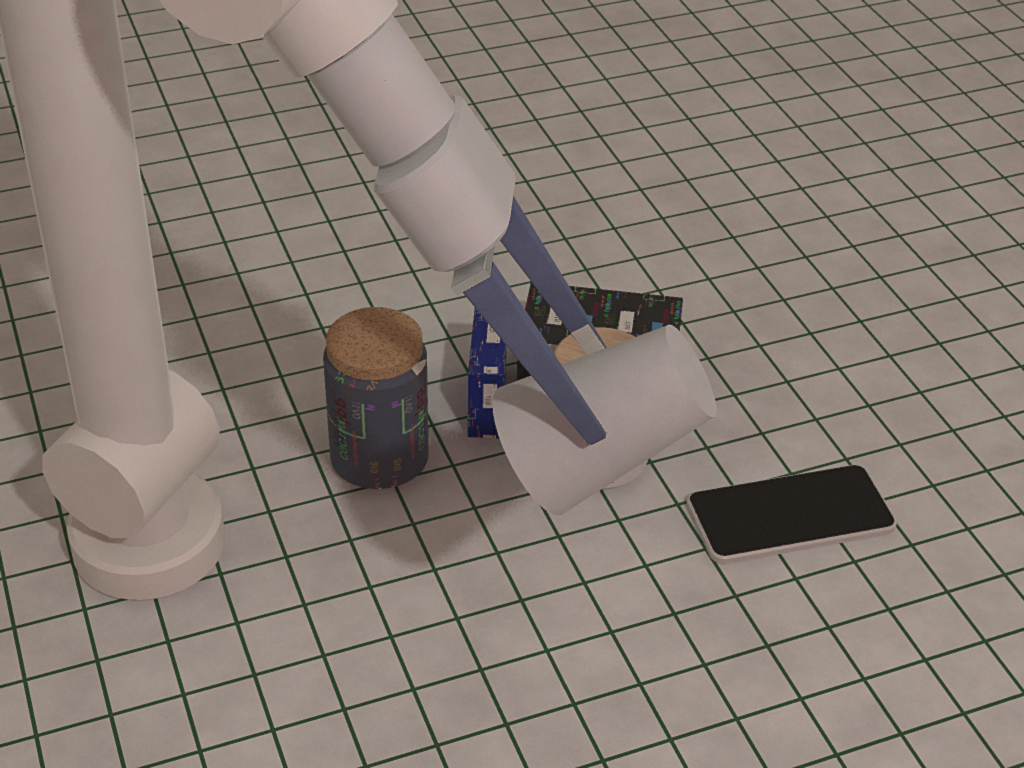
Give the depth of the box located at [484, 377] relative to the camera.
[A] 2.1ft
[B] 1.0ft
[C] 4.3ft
C
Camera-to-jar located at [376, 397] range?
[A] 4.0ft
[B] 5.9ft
A
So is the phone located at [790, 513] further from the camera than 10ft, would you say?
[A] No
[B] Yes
A
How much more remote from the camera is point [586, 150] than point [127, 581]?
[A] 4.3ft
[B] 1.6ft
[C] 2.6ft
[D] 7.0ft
B
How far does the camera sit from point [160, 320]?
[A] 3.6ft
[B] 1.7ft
A
